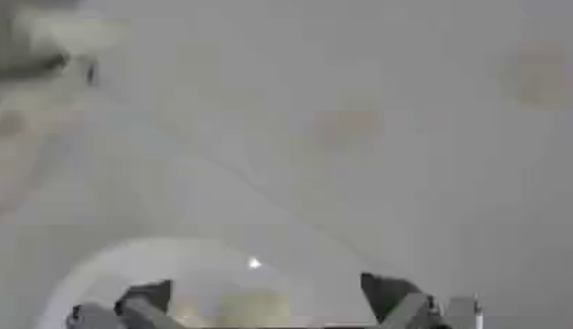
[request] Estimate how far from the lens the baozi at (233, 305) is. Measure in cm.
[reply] about 44.6 cm
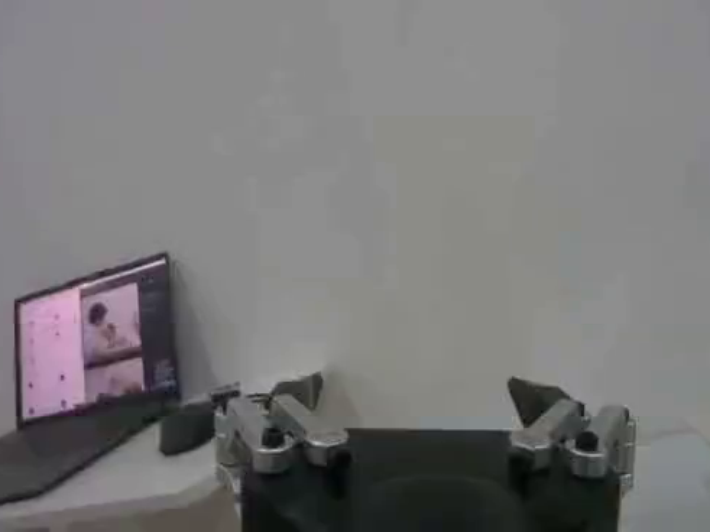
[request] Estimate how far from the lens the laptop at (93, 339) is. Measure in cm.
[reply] about 89.6 cm
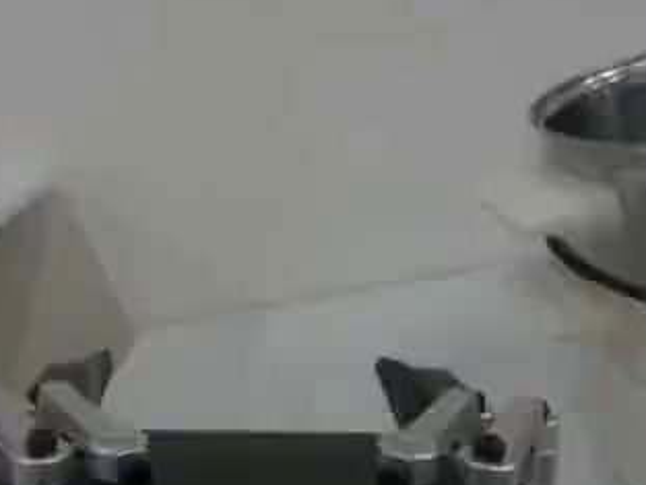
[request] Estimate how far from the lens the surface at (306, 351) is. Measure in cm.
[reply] about 67.5 cm
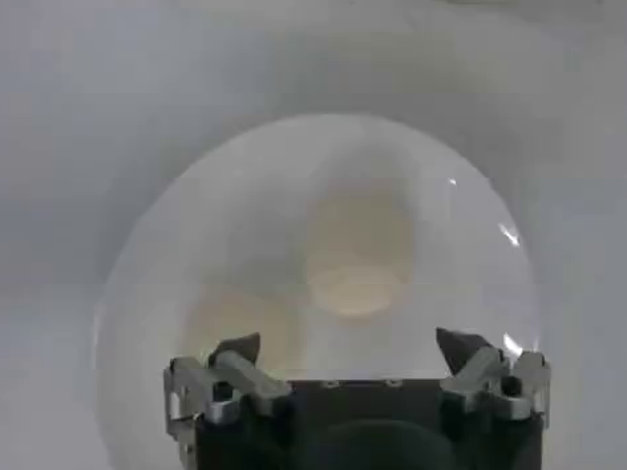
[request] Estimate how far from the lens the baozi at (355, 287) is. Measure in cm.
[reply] about 30.7 cm
